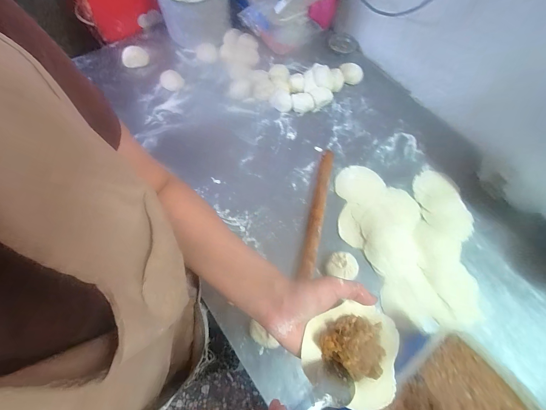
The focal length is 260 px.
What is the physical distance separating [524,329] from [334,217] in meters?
0.430

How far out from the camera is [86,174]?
7.24 inches

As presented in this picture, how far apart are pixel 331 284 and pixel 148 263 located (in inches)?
7.05

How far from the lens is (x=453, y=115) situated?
2.256ft

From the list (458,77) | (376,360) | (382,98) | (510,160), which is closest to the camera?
(376,360)

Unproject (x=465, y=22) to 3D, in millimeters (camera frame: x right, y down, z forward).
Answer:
(423, -401, 569)

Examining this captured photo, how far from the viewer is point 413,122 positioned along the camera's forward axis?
712 millimetres

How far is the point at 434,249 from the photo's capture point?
57.4 centimetres

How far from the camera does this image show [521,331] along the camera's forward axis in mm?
514

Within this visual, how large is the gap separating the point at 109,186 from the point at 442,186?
0.700 meters

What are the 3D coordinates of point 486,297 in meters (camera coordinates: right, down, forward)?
(0.445, 0.193, 0.539)

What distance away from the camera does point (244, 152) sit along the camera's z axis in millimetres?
672

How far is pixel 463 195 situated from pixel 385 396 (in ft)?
1.841

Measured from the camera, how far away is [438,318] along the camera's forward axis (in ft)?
1.679

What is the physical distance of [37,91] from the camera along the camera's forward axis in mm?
151

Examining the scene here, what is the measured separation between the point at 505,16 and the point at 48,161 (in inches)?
30.99

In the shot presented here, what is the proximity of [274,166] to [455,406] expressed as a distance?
545mm

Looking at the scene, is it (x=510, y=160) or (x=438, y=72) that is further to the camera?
(x=438, y=72)

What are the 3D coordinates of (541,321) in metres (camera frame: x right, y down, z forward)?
(0.541, 0.235, 0.520)

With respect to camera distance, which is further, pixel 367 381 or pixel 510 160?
pixel 510 160

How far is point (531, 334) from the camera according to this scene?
512 millimetres

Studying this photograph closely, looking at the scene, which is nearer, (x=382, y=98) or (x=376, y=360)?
(x=376, y=360)

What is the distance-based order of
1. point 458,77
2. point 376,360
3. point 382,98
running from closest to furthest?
point 376,360
point 458,77
point 382,98
